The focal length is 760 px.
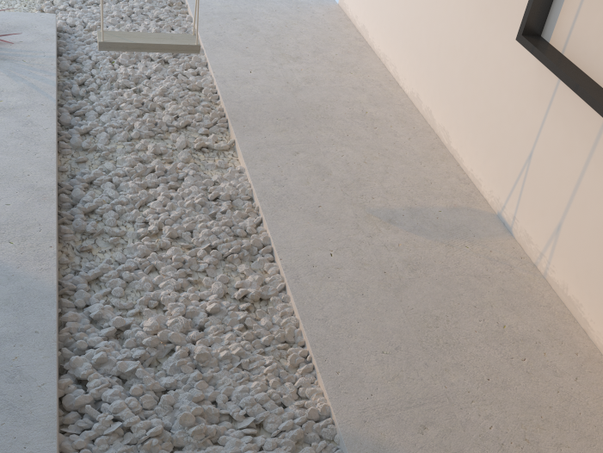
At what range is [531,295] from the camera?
9.86ft

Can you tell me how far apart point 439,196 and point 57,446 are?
2.12m

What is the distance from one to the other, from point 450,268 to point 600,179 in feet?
2.15

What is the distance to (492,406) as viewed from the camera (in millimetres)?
2479

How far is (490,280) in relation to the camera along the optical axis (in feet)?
10.0

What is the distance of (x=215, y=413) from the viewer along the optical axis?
7.58 ft

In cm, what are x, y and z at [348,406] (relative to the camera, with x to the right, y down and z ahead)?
(15, 57, 239)

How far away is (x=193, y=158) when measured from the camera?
11.8 ft

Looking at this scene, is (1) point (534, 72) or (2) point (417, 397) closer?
(2) point (417, 397)

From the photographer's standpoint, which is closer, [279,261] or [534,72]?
[279,261]

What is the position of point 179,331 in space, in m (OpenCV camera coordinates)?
(-0.42, 0.36, 2.57)

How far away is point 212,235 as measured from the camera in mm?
3047

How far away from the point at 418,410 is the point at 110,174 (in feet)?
5.64

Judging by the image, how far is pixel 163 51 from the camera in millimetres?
3554

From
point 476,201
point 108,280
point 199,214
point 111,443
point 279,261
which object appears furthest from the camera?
point 476,201

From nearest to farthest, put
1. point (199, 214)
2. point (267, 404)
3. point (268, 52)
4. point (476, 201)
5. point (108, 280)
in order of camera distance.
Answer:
point (267, 404)
point (108, 280)
point (199, 214)
point (476, 201)
point (268, 52)

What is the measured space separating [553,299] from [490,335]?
40 cm

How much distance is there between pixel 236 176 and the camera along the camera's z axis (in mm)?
3466

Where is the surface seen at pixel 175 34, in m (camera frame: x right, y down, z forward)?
(-0.59, -0.90, 3.63)

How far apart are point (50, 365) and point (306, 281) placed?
1.02m

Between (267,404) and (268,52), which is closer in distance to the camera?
(267,404)

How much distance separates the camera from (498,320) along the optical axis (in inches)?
112

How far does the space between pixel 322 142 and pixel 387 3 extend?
131cm
